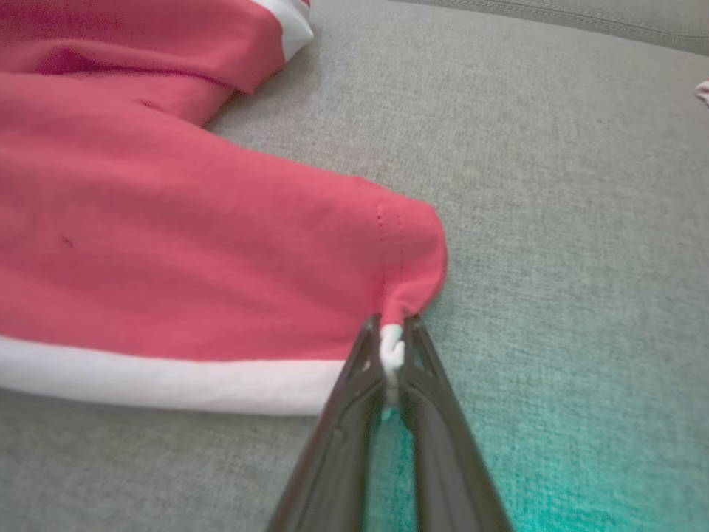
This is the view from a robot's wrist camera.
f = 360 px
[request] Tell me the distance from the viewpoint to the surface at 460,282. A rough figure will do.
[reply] Around 10 cm
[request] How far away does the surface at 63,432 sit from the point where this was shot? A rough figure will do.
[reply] Around 9 cm
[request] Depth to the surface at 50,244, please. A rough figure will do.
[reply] Around 10 cm
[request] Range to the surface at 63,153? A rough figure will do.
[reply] Around 11 cm
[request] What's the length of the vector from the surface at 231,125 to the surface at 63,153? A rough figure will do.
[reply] Around 6 cm
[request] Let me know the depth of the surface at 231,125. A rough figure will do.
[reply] Around 15 cm
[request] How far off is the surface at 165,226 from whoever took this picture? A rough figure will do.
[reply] Around 10 cm
